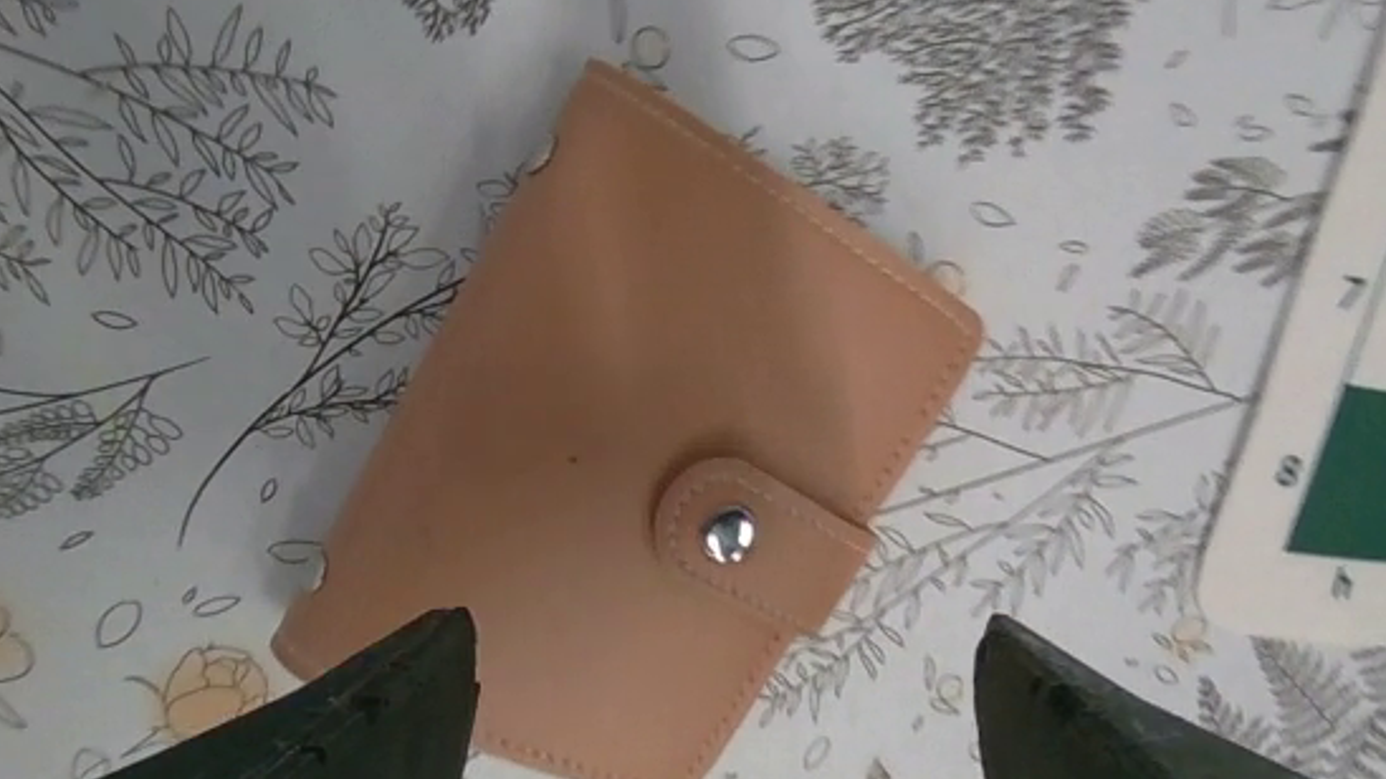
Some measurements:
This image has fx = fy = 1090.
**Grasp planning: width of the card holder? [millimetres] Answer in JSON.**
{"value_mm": 79}

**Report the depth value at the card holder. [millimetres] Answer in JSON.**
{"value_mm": 170}

